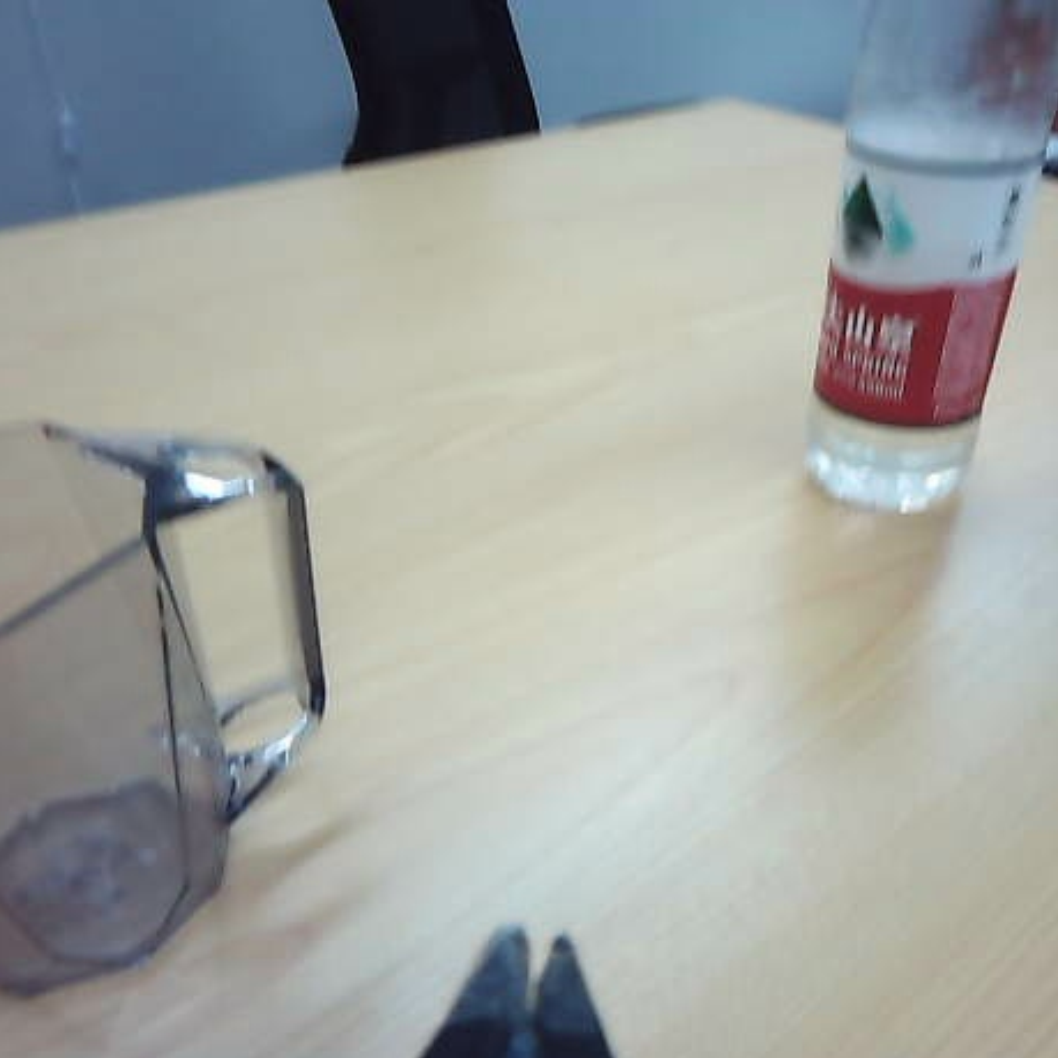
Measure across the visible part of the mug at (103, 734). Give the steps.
True size ~ 11.5 cm
Edge pixels: (103, 434), (103, 973)
Apparent size = 973 - 434 = 539 px
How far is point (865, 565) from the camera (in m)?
0.36
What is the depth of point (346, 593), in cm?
34.7
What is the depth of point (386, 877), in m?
0.25
